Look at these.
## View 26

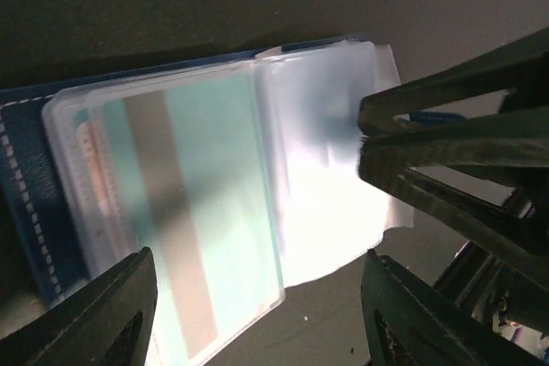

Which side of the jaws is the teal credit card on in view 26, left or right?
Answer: Left.
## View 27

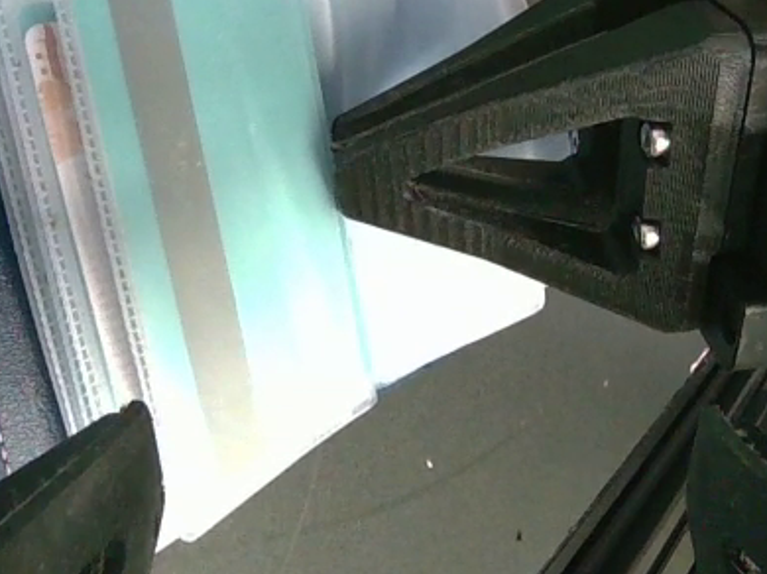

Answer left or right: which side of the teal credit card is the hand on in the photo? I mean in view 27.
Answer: Right.
